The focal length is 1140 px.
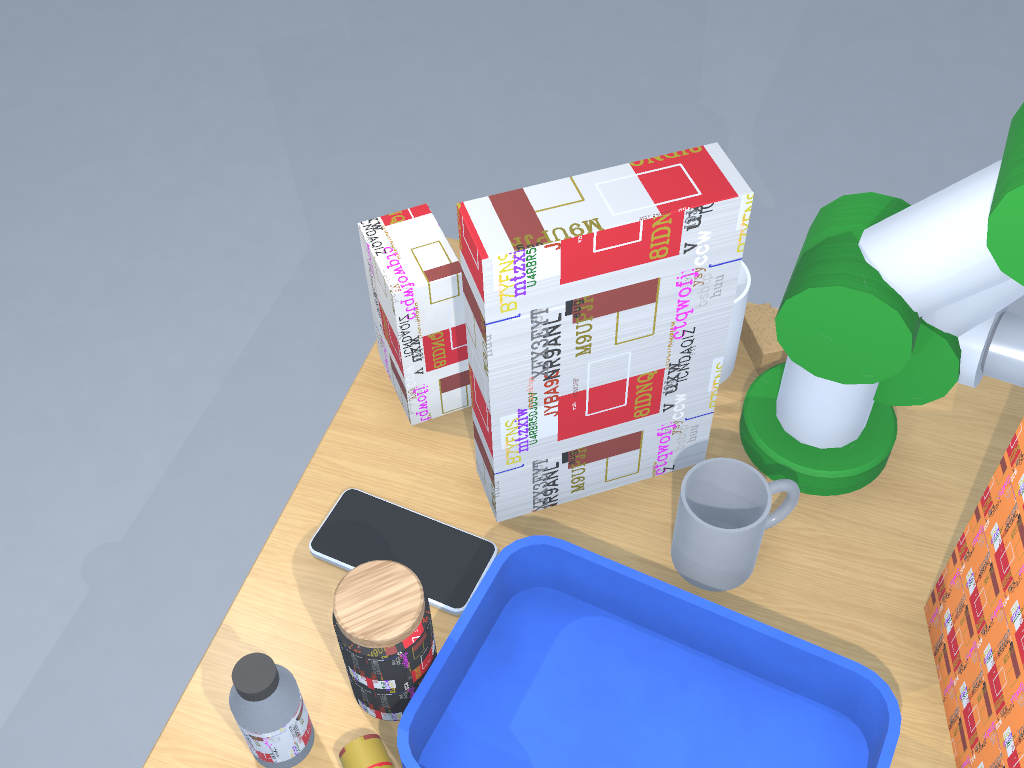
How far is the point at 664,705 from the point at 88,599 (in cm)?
109.5

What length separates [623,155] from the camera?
2.30 metres

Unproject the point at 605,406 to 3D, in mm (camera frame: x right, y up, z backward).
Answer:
(74, -18, -904)

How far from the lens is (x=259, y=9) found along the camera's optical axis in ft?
8.77

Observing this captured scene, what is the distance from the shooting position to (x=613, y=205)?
77.0 centimetres

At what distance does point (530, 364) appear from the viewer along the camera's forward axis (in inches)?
32.89

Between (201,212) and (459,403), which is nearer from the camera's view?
(459,403)

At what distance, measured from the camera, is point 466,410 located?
3.478 feet

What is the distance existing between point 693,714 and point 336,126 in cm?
178.4

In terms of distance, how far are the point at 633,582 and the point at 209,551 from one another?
1021 millimetres

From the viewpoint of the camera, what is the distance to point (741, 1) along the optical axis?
2.65m

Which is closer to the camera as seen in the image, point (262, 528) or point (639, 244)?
point (639, 244)

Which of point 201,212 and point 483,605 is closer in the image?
point 483,605

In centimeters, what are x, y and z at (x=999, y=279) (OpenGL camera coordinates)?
(33.8, 7.2, -78.9)

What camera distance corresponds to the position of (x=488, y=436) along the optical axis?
902mm

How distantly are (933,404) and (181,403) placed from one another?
1274 millimetres

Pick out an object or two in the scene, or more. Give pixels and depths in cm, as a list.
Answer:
- box (599,324): 82.7 cm

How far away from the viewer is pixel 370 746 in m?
0.82
